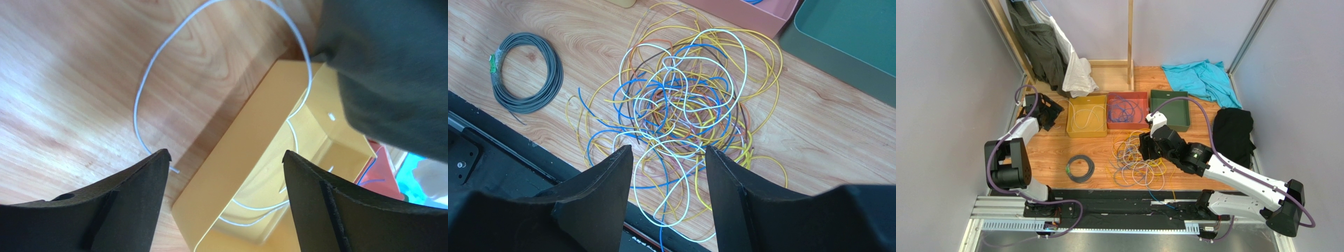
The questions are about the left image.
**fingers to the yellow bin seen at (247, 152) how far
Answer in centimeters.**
5.3

